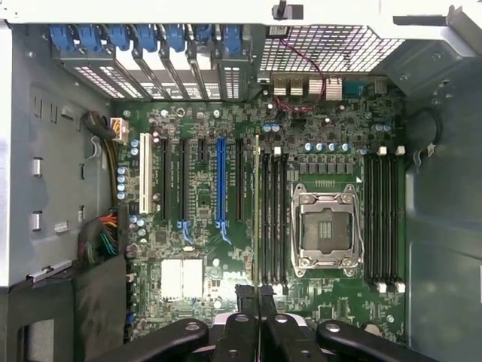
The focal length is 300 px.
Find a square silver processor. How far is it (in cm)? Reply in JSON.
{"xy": [327, 241], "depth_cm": 32.6}
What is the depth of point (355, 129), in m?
0.33
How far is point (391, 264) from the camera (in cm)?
32.7
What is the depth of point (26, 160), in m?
0.20
